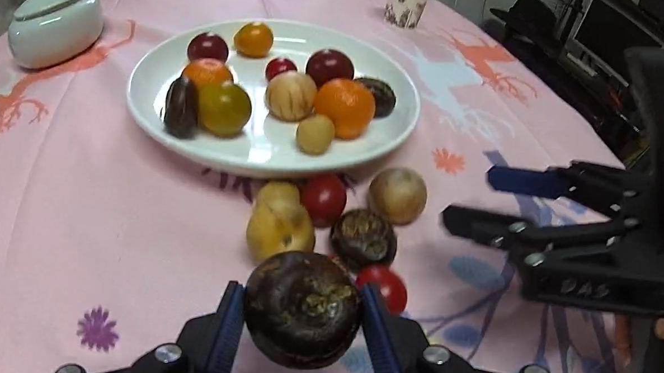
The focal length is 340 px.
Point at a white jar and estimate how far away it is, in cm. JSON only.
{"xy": [60, 21], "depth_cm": 29.0}
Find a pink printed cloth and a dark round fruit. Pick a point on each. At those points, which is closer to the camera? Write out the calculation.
Pink printed cloth: at (38, 236), depth ≈ 18.1 cm
Dark round fruit: at (302, 304), depth ≈ 10.6 cm
Comparison: 10.6 < 18.1
Closer to the camera: dark round fruit
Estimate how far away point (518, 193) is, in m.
0.195
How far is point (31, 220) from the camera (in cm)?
18.7
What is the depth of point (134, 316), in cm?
16.5
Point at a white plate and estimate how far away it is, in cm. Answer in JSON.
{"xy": [265, 150], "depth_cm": 25.1}
